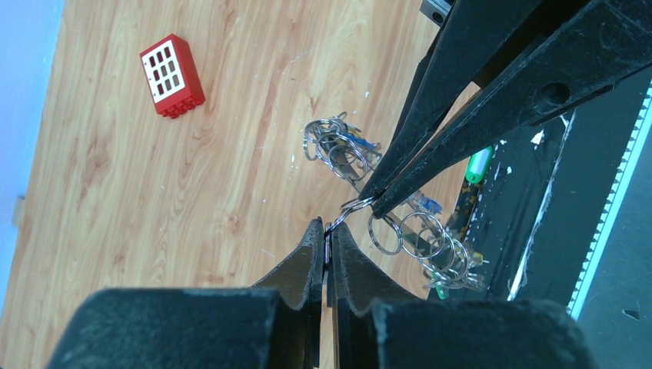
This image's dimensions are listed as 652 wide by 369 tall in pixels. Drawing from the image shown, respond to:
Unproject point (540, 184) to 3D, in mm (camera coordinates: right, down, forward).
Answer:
(224, -3, 354)

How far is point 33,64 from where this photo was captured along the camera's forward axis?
0.559 metres

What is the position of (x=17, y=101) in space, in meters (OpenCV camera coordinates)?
(-0.530, -0.146, 0.554)

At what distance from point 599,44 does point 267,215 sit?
1.335 ft

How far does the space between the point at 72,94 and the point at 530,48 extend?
0.693 metres

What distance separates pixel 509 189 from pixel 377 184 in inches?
11.47

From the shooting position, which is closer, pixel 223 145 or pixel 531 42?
pixel 531 42

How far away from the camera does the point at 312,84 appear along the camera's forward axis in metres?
0.431

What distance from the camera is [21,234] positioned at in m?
0.595

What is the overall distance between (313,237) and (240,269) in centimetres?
37.6

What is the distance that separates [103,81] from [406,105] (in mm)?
577

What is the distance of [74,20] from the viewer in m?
0.557

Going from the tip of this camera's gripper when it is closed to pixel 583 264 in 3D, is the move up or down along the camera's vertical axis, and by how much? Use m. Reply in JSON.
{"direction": "down", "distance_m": 0.063}

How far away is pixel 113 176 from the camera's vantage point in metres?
0.532

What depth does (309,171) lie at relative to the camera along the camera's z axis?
1.419 feet

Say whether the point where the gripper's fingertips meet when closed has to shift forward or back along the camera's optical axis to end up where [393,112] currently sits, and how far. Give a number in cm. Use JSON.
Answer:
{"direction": "forward", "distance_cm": 25.1}

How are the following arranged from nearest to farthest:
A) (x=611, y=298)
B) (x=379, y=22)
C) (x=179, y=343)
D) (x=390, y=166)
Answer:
1. (x=179, y=343)
2. (x=390, y=166)
3. (x=611, y=298)
4. (x=379, y=22)

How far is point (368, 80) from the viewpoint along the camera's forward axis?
41.0cm

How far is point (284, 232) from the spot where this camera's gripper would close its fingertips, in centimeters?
30.3

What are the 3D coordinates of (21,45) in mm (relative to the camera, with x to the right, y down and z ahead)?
(-507, -232, 538)

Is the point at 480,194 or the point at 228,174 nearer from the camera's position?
the point at 480,194

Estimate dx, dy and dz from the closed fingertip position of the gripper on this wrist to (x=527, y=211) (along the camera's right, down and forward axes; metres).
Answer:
(0.214, 0.009, 0.209)

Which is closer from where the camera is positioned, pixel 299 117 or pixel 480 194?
pixel 480 194

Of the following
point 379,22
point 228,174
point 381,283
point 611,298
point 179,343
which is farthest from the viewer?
point 228,174

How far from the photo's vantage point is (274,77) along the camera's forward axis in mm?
448

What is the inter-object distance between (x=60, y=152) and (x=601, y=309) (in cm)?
80.2

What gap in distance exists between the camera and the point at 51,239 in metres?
0.573
